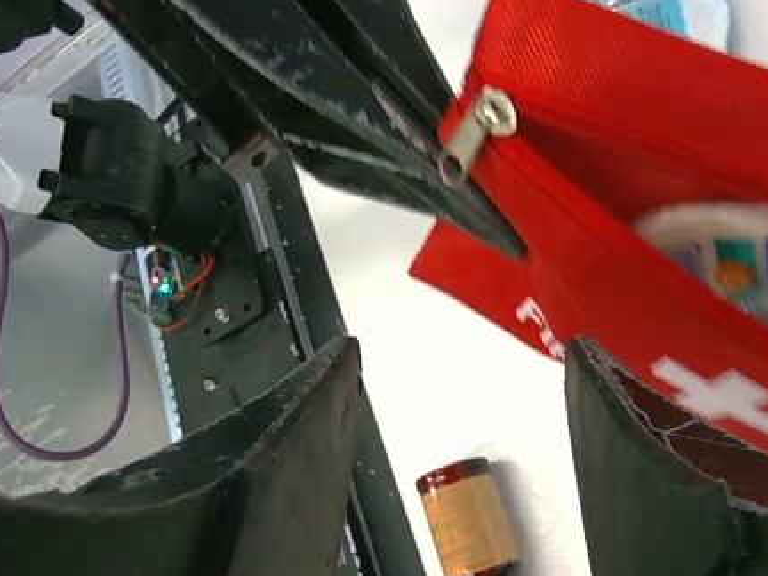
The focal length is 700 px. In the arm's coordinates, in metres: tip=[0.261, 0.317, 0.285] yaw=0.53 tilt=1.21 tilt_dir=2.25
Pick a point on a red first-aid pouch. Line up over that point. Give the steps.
Red first-aid pouch: at (639, 121)
Where the gripper would land: (651, 427)
Gap right in the picture: about 0.041 m
Gap up in the picture: about 0.047 m
Picture right, in the arm's axes = (cos(yaw), sin(yaw)) = (cos(0.53), sin(0.53)) = (0.863, 0.506)
Picture up, in the arm's axes = (-sin(yaw), cos(yaw)) = (-0.506, 0.863)
Move = gap right * picture right + gap up * picture up = 0.041 * (0.863, 0.506) + 0.047 * (-0.506, 0.863) = (0.012, 0.061) m
New position = tip + move = (0.261, 0.317) + (0.012, 0.061) = (0.273, 0.378) m
Distance to move = sqrt(0.012^2 + 0.061^2) = 0.062 m
Already lined up (within 0.02 m)? 0.062 >= 0.02, so no
